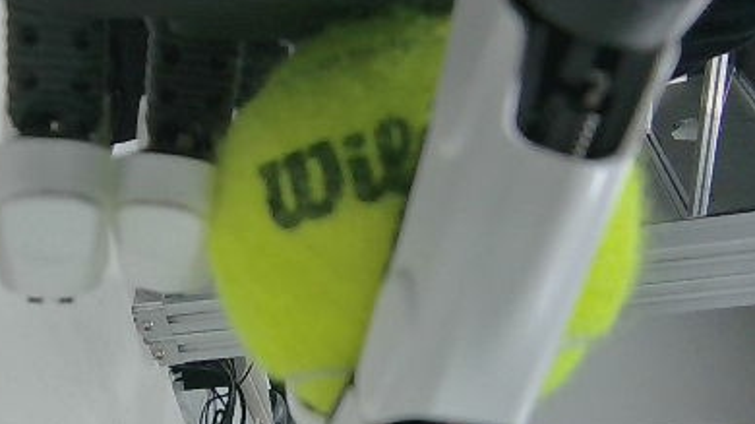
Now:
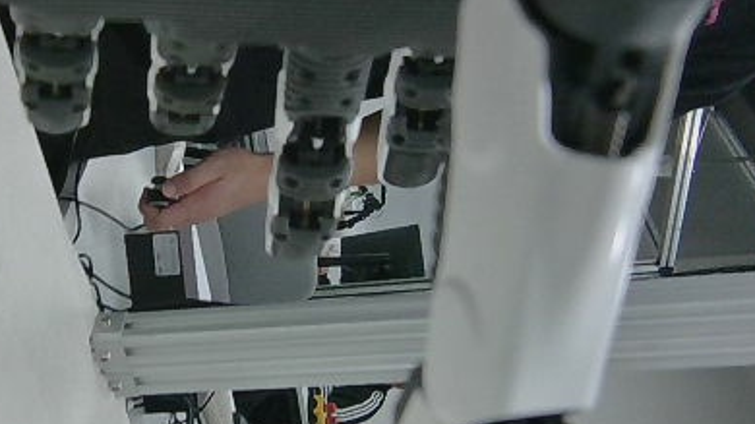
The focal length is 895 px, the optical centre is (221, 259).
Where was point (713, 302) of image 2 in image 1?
[754, 235]
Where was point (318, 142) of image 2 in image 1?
moved
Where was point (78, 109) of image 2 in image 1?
moved
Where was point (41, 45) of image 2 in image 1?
on the gripper
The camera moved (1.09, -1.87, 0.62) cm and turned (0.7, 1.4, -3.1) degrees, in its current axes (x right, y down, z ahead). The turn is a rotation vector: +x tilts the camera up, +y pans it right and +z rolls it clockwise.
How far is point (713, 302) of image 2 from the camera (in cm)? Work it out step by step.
Match in image 1: (754, 235)
Lens distortion: small
Corrected for the turn = (754, 235) rotated by (-0.7, -1.4, 3.1) degrees = (725, 274)
Parallax in y = 274 − 302 = -28 px
Pixels from centre = 274 − 259 = 15 px
Depth = (focal length × move down − pixels from centre × move ahead) / parallax = (895 × (-1.87) − 15 × 0.62) / (-28) = (-1673.65 − 9.3) / (-28) = -1682.95 / (-28) = 60.1 cm
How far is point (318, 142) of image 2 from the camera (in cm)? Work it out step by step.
Match in image 1: it moved, so can't triangulate
Depth by eye ≈ 21.2 cm
